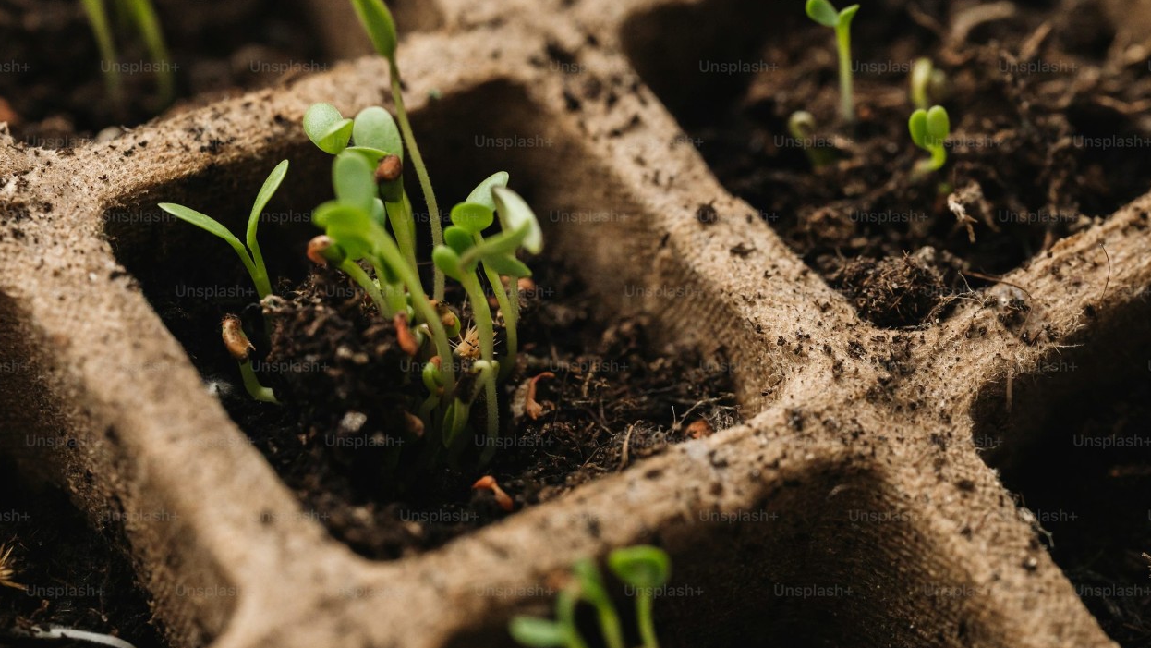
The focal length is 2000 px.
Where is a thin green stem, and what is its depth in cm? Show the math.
Position in the image: (419, 173)
Endpoints: (392, 59), (443, 299)
Size in the image = sqrt((443 - 392)^2 + (299 - 59)^2) = 245 px
True size: about 2.0 cm
Distance from the camera = focal length * true size / size in the image = 2000 * 2.0 / 245 = 16.3 cm
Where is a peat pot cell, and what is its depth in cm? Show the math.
Position in the image: (379, 385)
Endpoints: (118, 255), (733, 412)
Size in the image = sqrt((733 - 118)^2 + (412 - 255)^2) = 635 px
True size: about 5.2 cm
Distance from the camera = focal length * true size / size in the image = 2000 * 5.2 / 635 = 16.4 cm
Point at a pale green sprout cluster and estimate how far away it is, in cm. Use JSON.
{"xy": [449, 250], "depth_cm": 14.8}
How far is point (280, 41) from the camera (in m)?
0.20
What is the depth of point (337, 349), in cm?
15.0
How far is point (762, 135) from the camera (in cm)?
18.7
